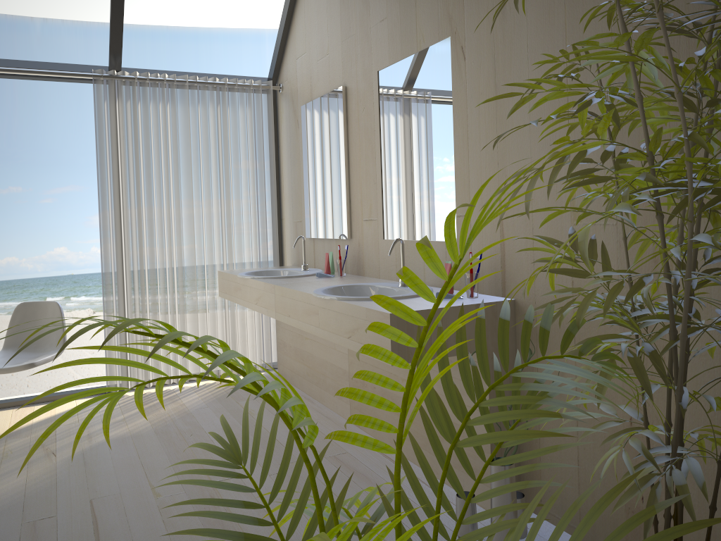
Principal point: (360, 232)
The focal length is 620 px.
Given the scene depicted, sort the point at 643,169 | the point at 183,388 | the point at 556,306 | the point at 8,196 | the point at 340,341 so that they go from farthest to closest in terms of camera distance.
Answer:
the point at 8,196
the point at 183,388
the point at 340,341
the point at 556,306
the point at 643,169

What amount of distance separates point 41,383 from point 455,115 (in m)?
13.2

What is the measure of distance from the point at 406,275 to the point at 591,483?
5.79 ft

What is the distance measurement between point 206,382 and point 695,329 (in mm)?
3726

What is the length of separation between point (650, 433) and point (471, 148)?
5.26 ft

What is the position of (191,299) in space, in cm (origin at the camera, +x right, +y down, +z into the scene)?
(-115, 45, 425)

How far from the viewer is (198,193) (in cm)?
425

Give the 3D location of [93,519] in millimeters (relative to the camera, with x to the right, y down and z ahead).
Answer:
(-1001, 1075, 2341)

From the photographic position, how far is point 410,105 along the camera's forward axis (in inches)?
115

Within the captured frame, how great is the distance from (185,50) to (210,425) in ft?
40.0

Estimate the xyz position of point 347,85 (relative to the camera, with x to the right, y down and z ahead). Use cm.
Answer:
(-7, -83, 352)

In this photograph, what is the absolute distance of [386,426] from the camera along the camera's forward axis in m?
0.71

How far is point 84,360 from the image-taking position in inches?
32.1

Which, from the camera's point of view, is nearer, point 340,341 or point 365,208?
point 340,341

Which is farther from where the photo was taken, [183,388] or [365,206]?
[183,388]

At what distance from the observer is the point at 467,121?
99.5 inches

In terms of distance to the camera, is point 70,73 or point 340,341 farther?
point 70,73

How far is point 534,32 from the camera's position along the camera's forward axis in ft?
7.09

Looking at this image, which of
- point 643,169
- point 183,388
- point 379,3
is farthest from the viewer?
point 183,388

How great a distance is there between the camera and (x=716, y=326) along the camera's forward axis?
118 cm

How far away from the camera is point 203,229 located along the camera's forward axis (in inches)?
167

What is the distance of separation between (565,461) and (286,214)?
2864 millimetres

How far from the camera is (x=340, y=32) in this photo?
358cm
